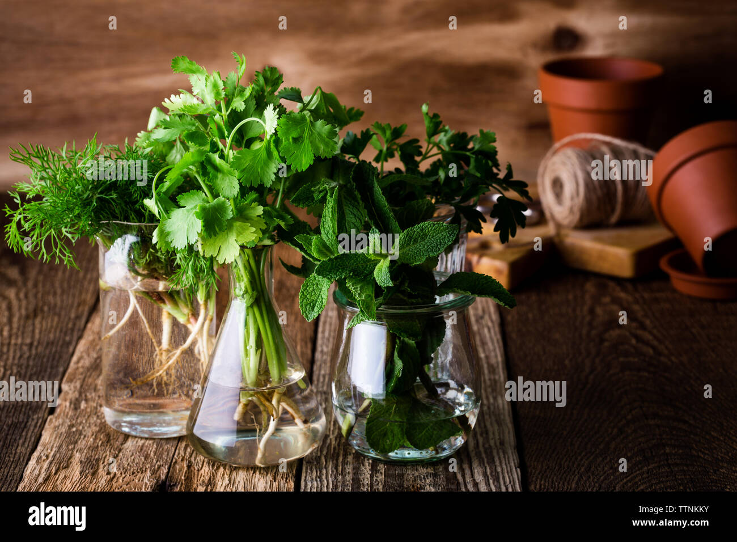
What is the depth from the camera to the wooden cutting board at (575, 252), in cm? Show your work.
Opposite edges: (466, 260), (679, 245)
Physical span across the line of sight: about 28.8 cm
Apparent span = sqrt((679 - 466)^2 + (260 - 245)^2) = 214 px
Focal length: about 780 px
Depth = focal length * physical span / apparent span = 780 * 28.8 / 214 = 105.0 cm
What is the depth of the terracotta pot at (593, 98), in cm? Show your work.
Opposite edges: (539, 86), (661, 86)
Physical span across the line of sight: about 18.5 cm
Apparent span = 661 - 539 = 122 px
Depth = focal length * physical span / apparent span = 780 * 18.5 / 122 = 118.3 cm
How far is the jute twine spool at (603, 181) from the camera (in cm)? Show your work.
Opposite edges: (536, 179), (648, 178)
Physical span across the line of sight: about 16.0 cm
Apparent span = sqrt((648 - 536)^2 + (179 - 178)^2) = 112 px
Depth = focal length * physical span / apparent span = 780 * 16.0 / 112 = 111.4 cm
